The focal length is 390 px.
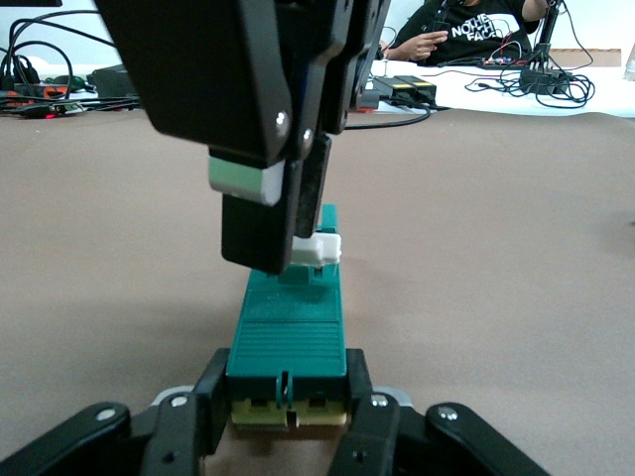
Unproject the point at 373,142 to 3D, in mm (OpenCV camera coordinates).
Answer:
(64, -121, 464)

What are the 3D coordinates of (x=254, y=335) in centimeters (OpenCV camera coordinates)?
(-2.6, 3.6, 15.0)

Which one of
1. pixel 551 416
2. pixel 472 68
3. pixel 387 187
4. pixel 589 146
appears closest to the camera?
pixel 551 416

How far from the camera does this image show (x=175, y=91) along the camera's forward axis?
8.6 cm

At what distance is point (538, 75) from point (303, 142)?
2.757 feet

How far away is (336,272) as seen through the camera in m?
0.18

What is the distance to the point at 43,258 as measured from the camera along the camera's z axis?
0.819 feet

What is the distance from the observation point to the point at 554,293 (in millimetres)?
218

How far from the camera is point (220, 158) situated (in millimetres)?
103

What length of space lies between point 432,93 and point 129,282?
0.62m

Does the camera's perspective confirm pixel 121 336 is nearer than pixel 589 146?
Yes

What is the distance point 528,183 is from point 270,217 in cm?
31.7

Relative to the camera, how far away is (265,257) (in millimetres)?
131

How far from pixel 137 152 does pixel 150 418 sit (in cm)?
38.9

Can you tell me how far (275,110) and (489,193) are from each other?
0.959ft

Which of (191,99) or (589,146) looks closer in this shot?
(191,99)

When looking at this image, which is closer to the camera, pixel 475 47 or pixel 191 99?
pixel 191 99

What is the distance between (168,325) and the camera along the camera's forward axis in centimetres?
19.6

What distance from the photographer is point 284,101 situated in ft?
0.31

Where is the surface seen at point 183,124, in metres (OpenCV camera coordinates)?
(-0.033, -0.028, 0.092)

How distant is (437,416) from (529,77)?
87.7 cm

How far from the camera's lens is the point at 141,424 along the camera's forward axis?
111mm

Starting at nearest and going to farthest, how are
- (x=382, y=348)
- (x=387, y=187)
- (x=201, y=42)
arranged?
(x=201, y=42) < (x=382, y=348) < (x=387, y=187)
